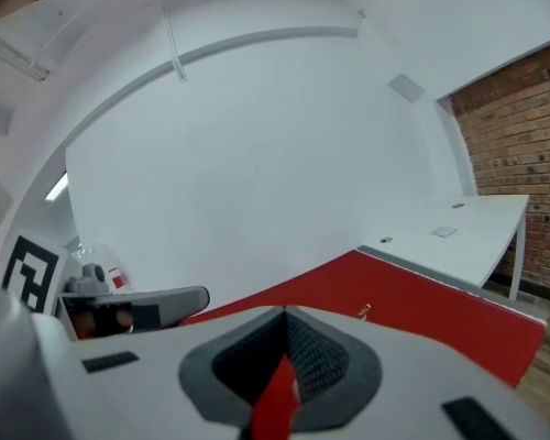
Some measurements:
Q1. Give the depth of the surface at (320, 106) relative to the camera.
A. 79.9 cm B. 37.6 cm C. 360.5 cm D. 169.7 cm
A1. A

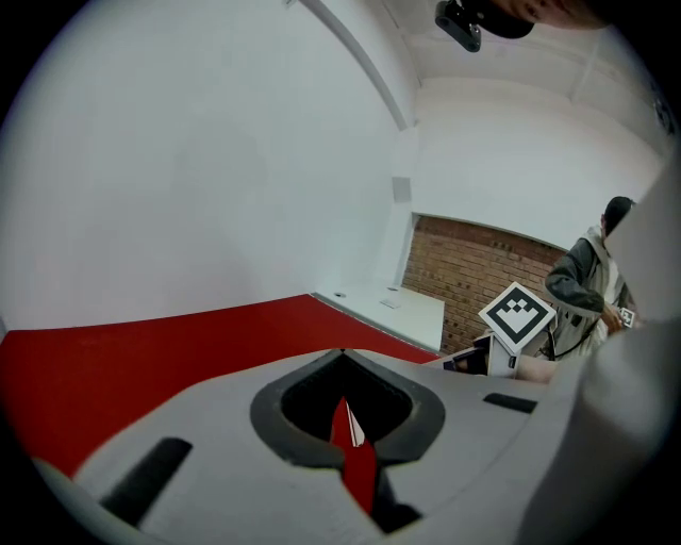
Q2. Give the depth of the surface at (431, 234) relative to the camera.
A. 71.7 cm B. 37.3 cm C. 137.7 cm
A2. C

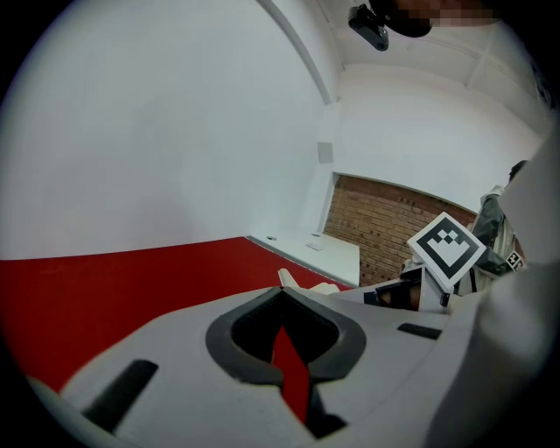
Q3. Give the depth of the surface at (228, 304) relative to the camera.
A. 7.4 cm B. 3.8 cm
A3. A

